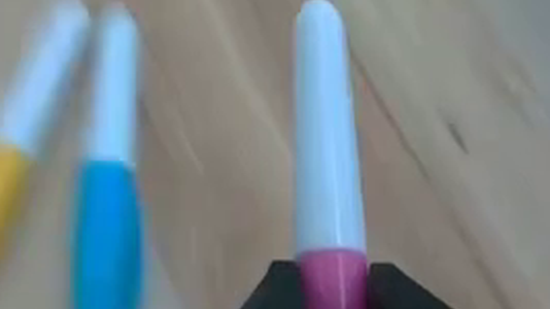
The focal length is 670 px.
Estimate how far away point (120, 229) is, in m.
0.149
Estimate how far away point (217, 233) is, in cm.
16.5
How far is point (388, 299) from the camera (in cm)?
9.0
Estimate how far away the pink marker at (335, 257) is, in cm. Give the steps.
Real size ≈ 1.1 cm
Opposite edges: (296, 259), (366, 256)
Apparent size = √((366 - 296)² + (259 - 256)²) = 70 px
Distance from the camera = focal length · real size / apparent size = 670 · 1.1 / 70 = 10.5 cm
